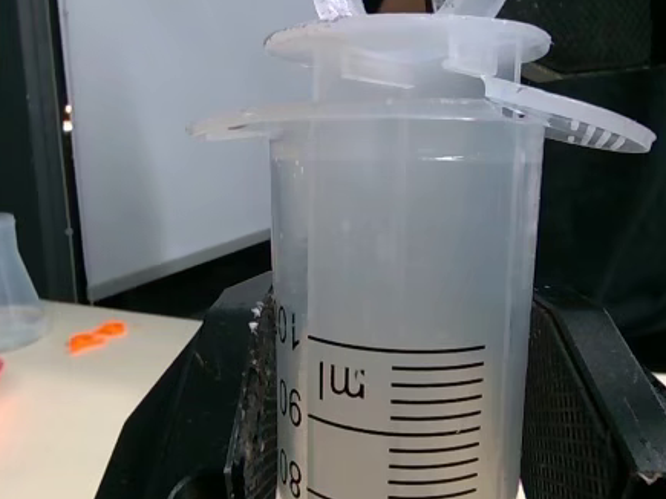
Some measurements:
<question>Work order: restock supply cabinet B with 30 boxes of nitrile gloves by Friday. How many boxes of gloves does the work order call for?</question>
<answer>30 boxes</answer>
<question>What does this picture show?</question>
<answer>A large translucent plastic syringe with black markings stands upright between dark gripper jaws, with a pale tabletop and small orange items behind it.</answer>
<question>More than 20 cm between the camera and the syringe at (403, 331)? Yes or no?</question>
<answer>No</answer>
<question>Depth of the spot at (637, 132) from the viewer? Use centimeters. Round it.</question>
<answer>8 cm</answer>
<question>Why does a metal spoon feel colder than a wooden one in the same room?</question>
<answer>Metal conducts heat away from your hand faster than wood does.</answer>
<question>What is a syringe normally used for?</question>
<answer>Drawing up and dispensing measured fluids</answer>
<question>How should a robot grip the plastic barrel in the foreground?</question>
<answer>Hold it around the sides with gentle, even pressure so that the plastic doesn't bend or slip.</answer>
